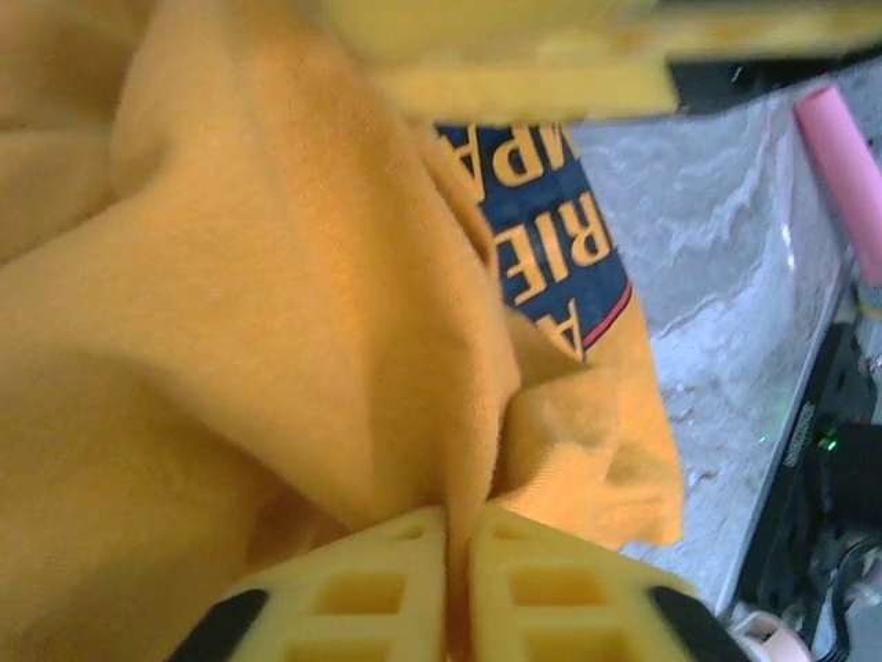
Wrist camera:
Prompt: how far the fabric at (265, 350) from gripper fingers
Round it. Spell it out.
Response: Five centimetres

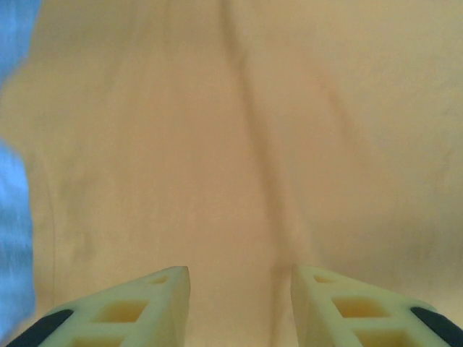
Prompt: how far the cloth at (18, 14) from gripper fingers
Round it. Spell it out.
Response: Twenty-seven centimetres

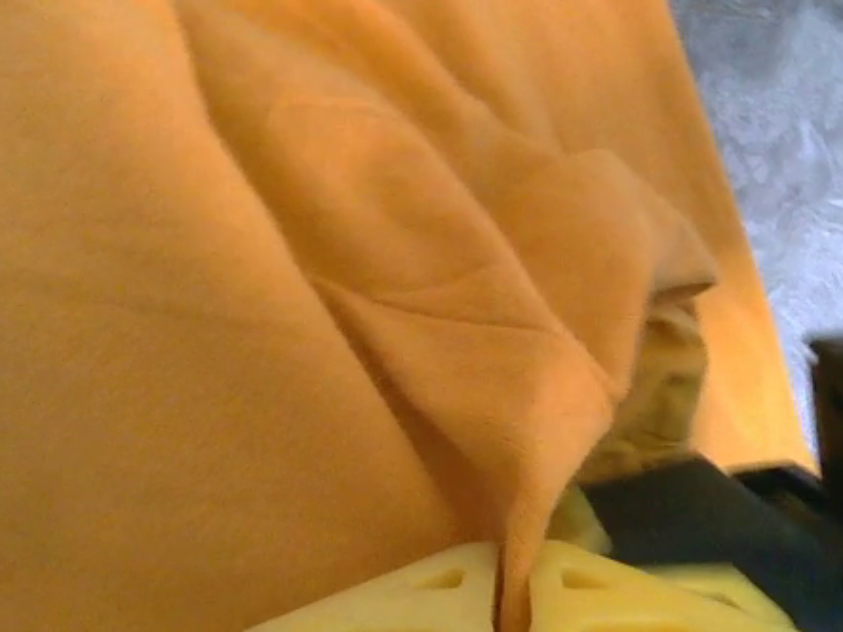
Prompt: how far the fabric at (305, 185) from gripper fingers
Round it. Spell it out.
Response: Ten centimetres

